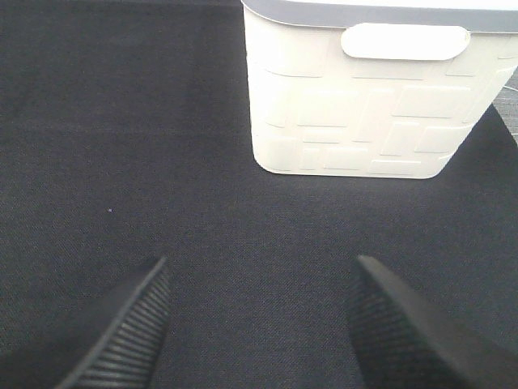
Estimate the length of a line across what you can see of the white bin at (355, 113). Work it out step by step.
Real span: about 21.0 cm
Edges: (248, 89), (501, 89)
Span in pixels = 501 - 248 = 253 px
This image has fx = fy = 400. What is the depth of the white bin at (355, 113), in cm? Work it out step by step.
Distance = focal length * real span / span in pixels = 400 * 21.0 / 253 = 33.2 cm
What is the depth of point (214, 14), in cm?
65.3
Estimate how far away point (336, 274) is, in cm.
37.4
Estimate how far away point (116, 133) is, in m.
0.48
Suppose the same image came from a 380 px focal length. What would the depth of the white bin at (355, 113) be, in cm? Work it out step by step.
Distance = focal length * real span / span in pixels = 380 * 21.0 / 253 = 31.5 cm
